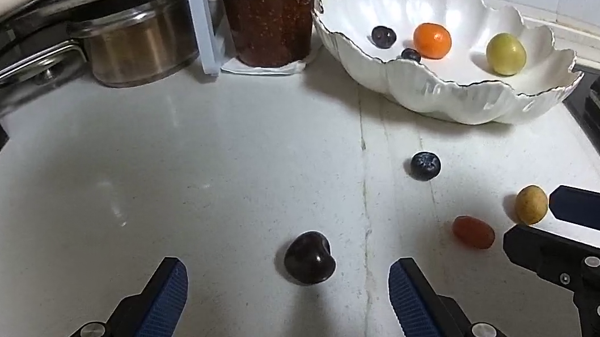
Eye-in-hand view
Is the blueberry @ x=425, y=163 more or less of a hazard to an arm working on the right side of the view than to one on the left?
More
Were the photo printed and hung upside down on a wall, which of the dark fruit @ x=308, y=261 or the blueberry would be seen nearer the floor?
The blueberry
Suppose the blueberry is moved to where the yellow fruit @ x=532, y=205 now sits. Which way does it go in the image, right or left?
Right
If someone at the camera is told to take the leftmost of the two, which do they pick, the yellow fruit @ x=532, y=205 or the dark fruit @ x=308, y=261?
The dark fruit
If the image were displayed upside down on a monitor, which of the yellow fruit @ x=532, y=205 or the dark fruit @ x=308, y=261 would a viewer see further up the screen?
The dark fruit
